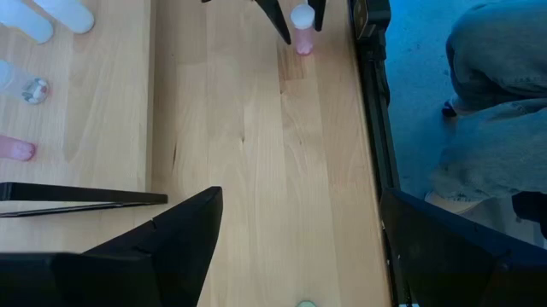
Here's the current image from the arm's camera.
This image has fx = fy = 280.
From the fingertips, how would one move along the gripper's axes to arrive at the white bottle @ x=80, y=20?
1: 25 cm right; 10 cm up; 27 cm forward
2: 25 cm right; 10 cm down; 27 cm forward
3: 25 cm left; 10 cm up; 27 cm forward
4: 25 cm left; 10 cm down; 27 cm forward
3
